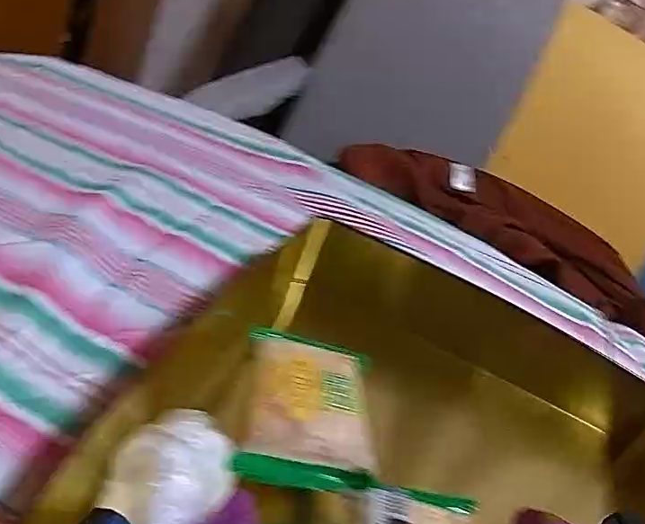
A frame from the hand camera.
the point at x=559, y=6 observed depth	92.4 cm.
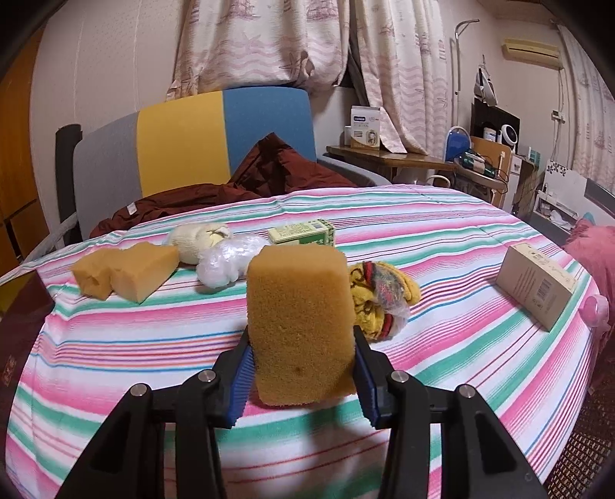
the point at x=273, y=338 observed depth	8.9 cm.
